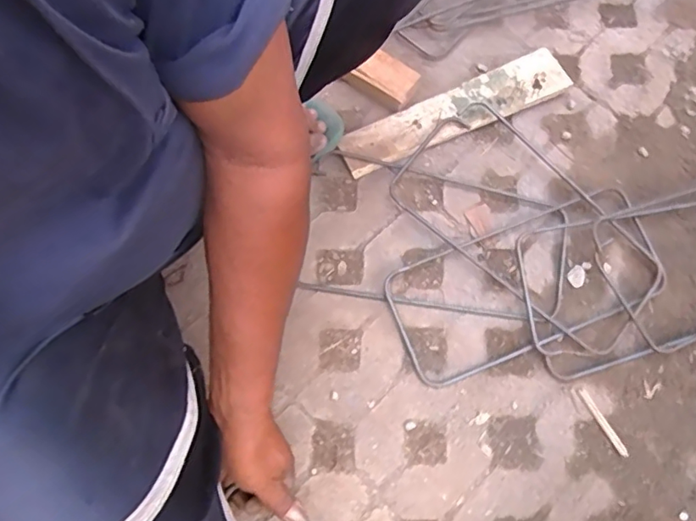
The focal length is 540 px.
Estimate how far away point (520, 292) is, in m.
0.685
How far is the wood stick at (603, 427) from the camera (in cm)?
64.7
